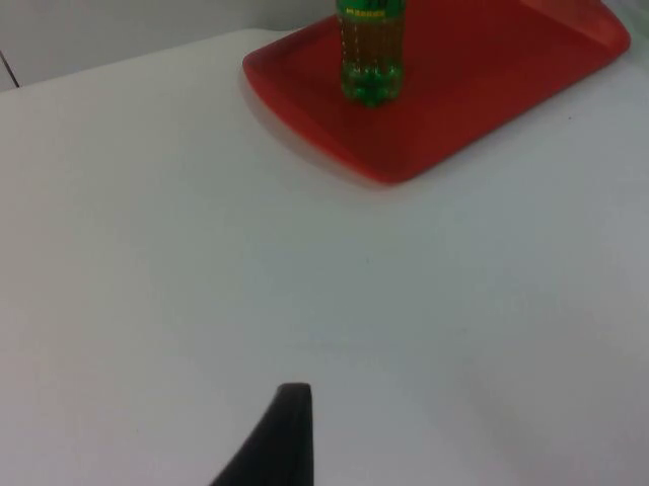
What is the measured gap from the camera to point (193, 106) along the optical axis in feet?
2.150

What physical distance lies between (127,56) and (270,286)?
38.2cm

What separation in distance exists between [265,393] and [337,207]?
0.187 metres

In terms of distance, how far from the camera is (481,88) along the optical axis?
0.643 meters

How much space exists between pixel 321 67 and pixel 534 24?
250 millimetres

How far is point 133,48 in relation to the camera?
0.712 meters

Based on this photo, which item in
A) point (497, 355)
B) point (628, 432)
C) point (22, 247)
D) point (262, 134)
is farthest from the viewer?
point (262, 134)

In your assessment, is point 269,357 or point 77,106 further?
point 77,106

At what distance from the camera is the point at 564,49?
679 mm

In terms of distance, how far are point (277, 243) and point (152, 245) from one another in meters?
0.107

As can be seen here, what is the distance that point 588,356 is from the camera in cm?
43.8

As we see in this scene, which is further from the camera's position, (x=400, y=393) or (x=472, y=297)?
(x=472, y=297)

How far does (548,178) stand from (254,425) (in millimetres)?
334

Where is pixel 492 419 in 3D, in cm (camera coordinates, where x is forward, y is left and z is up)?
(41.2, -10.8, -10.9)

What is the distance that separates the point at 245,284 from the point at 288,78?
0.273m

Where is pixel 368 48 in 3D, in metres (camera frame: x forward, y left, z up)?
(0.585, -0.038, 0.193)

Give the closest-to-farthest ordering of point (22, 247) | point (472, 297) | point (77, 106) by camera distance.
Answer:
point (472, 297) < point (22, 247) < point (77, 106)

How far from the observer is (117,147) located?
61.9 cm

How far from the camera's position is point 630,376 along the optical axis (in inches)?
16.80

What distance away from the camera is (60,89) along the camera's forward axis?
0.689 m

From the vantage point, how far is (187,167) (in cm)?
59.4

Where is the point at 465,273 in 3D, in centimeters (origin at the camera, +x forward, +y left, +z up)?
(49.1, -10.8, -1.6)
